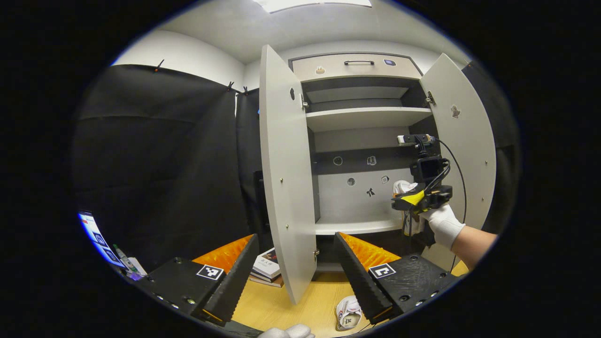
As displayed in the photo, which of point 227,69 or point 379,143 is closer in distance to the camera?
point 379,143

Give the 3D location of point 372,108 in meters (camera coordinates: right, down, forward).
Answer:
(0.236, -0.229, 0.409)

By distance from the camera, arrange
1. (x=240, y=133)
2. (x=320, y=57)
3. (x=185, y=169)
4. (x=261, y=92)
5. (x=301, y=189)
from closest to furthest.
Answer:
(x=261, y=92) → (x=301, y=189) → (x=320, y=57) → (x=185, y=169) → (x=240, y=133)

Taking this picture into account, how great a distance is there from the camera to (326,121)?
51.7cm

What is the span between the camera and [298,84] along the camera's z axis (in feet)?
1.397

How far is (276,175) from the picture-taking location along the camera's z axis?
24.3 centimetres

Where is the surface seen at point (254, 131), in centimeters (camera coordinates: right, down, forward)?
(-33.5, -32.8, 102.8)

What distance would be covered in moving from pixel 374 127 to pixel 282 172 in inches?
21.55

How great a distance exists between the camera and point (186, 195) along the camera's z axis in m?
0.648

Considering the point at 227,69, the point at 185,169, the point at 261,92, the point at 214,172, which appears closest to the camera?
the point at 261,92

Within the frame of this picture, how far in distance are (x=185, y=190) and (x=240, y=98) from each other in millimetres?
903

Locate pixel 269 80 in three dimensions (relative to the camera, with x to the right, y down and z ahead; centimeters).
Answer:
(-5.9, -19.6, 23.6)

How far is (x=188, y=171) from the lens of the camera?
26.44 inches

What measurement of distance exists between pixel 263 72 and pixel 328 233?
20.94 inches

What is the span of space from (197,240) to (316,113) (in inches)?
38.08

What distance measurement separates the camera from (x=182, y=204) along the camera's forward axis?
2.025 feet

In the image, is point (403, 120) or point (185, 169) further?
point (185, 169)

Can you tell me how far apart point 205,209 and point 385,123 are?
1064mm

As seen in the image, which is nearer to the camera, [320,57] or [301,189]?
[301,189]

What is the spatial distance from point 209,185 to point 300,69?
0.847m

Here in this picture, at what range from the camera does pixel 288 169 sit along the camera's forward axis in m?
0.298

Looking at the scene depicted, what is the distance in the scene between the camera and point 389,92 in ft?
1.694

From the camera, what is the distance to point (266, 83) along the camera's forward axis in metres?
0.225
